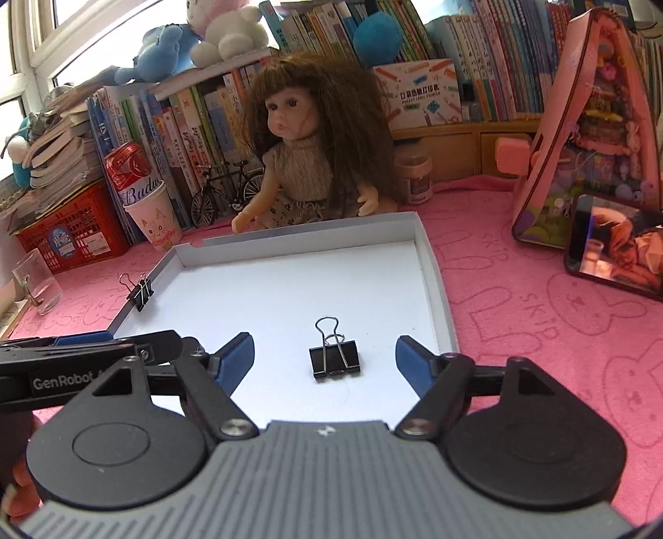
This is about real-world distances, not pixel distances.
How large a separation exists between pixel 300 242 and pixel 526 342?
25.1 cm

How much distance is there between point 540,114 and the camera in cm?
39.0

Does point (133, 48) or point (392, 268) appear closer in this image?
point (392, 268)

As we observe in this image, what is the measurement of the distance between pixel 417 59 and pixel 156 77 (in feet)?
1.457

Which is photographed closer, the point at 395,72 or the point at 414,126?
the point at 395,72

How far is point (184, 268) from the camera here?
0.385 metres

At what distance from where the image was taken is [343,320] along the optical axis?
0.841 feet

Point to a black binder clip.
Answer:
[335,358]

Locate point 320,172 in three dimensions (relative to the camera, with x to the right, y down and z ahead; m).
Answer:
(-0.009, -0.112, 0.366)

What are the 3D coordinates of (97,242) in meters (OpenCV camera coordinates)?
(-0.463, -0.043, 0.494)

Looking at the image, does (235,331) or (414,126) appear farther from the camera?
(414,126)

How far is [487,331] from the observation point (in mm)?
213

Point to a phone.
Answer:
[617, 245]

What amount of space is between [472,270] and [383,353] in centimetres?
12.6

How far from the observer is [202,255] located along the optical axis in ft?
1.223

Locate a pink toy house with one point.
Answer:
[592, 132]

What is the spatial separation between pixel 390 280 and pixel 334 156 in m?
0.158

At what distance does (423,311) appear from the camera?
9.60 inches

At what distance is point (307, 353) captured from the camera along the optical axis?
23.4 cm

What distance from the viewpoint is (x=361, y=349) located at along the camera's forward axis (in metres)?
0.227
